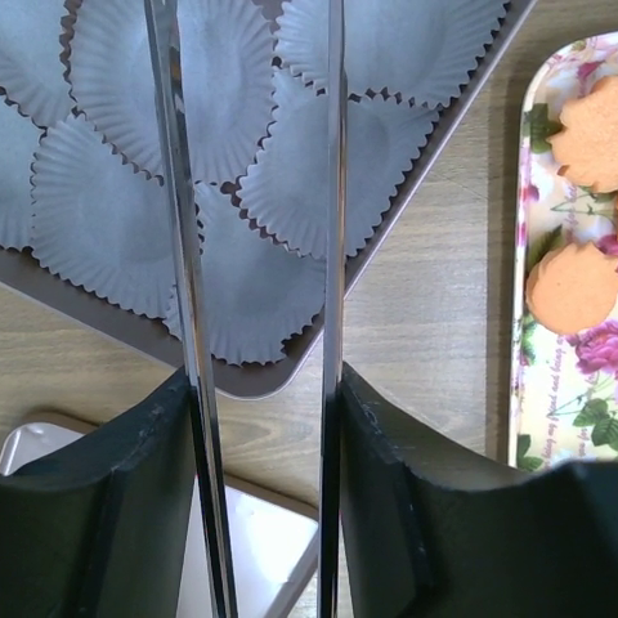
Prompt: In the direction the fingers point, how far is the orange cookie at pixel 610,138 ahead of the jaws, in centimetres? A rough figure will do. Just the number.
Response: 10

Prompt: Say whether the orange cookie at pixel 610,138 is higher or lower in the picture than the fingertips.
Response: higher

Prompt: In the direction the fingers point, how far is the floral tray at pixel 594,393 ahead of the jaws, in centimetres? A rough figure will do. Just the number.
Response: 5

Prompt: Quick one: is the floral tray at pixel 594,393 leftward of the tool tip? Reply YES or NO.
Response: NO

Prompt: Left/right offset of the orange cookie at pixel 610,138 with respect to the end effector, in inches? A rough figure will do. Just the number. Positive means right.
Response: +5

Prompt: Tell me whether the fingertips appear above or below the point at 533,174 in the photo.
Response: below

